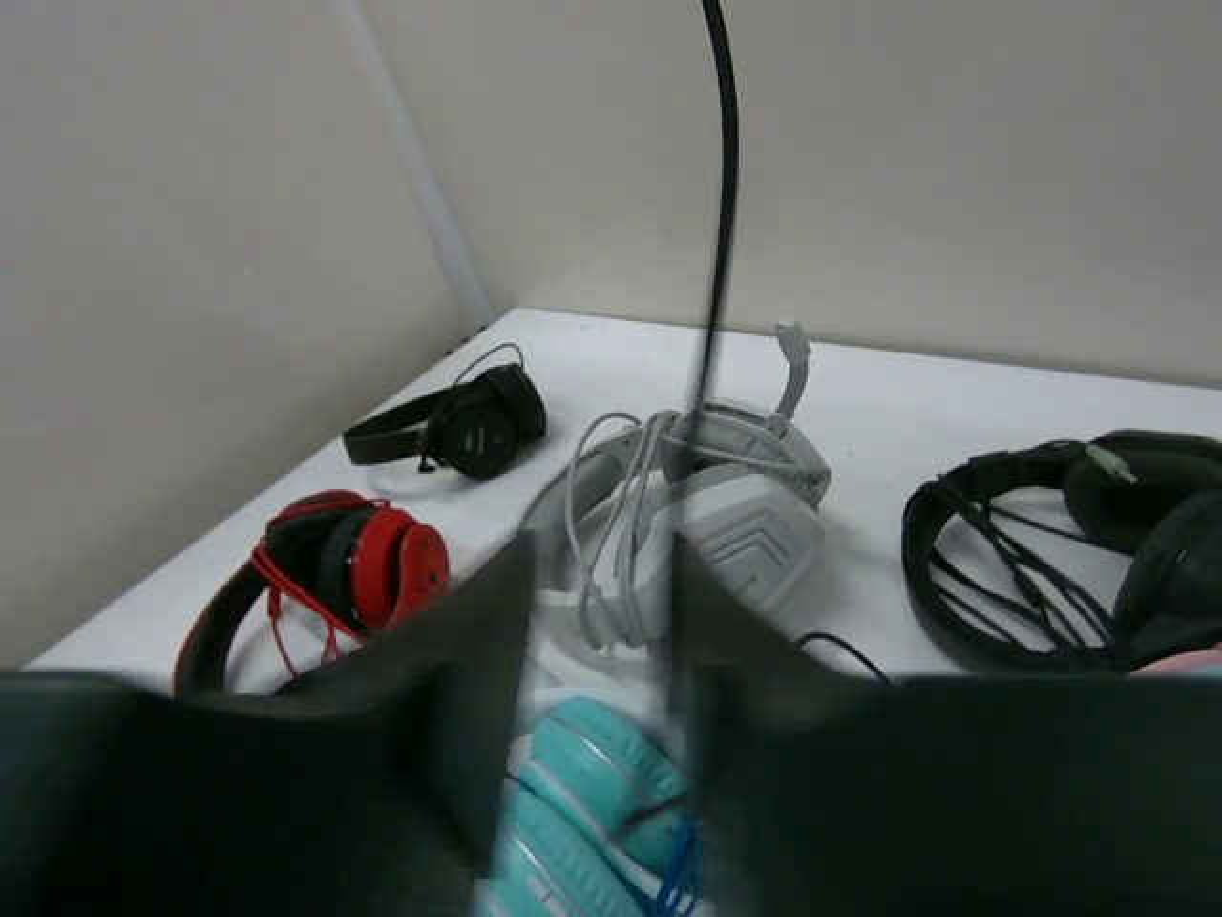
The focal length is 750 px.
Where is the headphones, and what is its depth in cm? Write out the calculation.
Pixel: (354, 558)
Edges: (179, 651), (421, 523)
Apparent size = √((421 − 179)² + (651 − 523)²) = 274 px
Actual size ≈ 18.2 cm
Distance from the camera = focal length × actual size / apparent size = 750 × 18.2 / 274 = 49.8 cm
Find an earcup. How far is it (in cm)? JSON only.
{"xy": [592, 765], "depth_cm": 31.8}
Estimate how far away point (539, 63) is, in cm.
69.0
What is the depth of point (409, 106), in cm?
82.3
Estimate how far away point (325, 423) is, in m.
0.818
